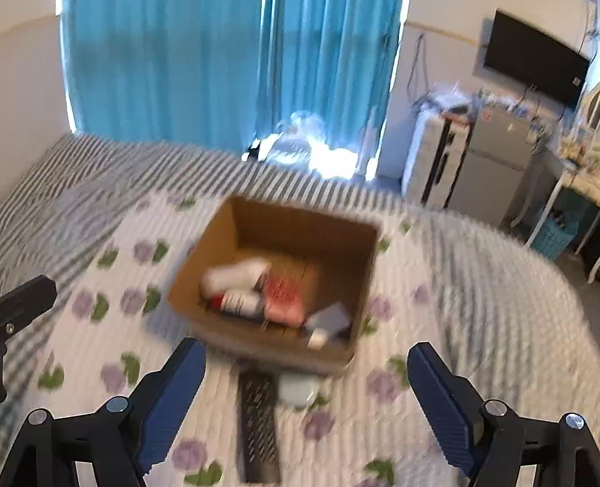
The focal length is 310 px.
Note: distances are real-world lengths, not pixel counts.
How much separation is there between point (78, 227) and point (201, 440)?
0.401 m

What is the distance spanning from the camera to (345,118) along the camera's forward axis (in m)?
2.107

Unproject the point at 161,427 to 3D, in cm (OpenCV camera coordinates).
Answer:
(-4.0, 5.2, 7.0)

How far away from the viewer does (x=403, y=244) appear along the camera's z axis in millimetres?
509

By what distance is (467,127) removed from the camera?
141.6 cm

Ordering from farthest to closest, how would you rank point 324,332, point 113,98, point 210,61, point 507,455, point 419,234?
point 210,61 > point 113,98 > point 419,234 > point 324,332 > point 507,455

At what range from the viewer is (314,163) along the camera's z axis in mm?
1742

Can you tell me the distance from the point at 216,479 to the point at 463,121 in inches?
70.11

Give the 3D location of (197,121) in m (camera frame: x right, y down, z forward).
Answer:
(-0.558, -0.673, 1.526)

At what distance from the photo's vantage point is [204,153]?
678 millimetres

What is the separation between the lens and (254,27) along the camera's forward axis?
65.04 inches

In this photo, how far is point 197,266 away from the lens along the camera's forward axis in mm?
372

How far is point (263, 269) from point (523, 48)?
2026 mm

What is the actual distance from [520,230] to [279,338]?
86.41 inches

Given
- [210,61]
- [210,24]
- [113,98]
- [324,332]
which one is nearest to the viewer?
[324,332]

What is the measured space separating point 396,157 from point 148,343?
81.25 inches

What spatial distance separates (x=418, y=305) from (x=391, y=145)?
1.861 m

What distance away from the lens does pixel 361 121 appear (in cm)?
208.5

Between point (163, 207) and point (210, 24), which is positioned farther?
point (210, 24)

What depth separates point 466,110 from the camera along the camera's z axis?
1.401 meters

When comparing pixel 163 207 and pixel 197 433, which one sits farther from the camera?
pixel 163 207

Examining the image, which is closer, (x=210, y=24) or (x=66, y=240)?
(x=66, y=240)

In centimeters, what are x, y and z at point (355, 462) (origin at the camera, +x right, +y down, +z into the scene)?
(6.1, 24.5, 27.7)
